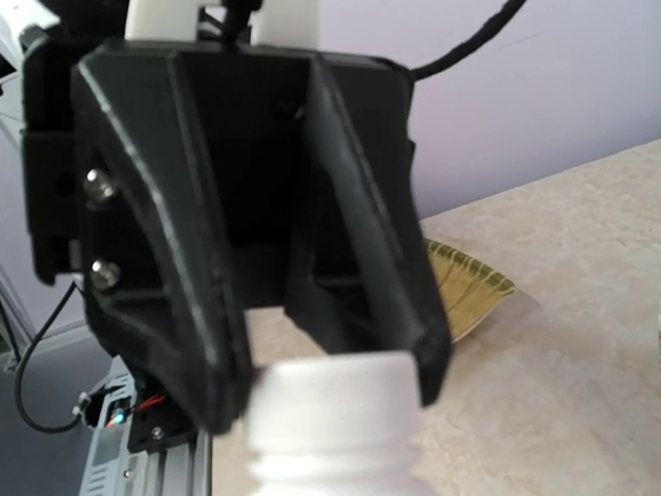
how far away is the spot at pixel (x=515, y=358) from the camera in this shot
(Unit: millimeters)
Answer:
499 mm.
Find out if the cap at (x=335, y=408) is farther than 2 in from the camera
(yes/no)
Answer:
Yes.
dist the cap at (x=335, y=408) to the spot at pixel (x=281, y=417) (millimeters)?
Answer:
7 mm.
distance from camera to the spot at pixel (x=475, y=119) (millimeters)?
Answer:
779 mm.
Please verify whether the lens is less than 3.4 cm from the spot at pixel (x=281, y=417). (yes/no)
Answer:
No.
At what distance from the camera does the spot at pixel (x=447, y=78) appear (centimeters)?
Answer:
75.1 cm.
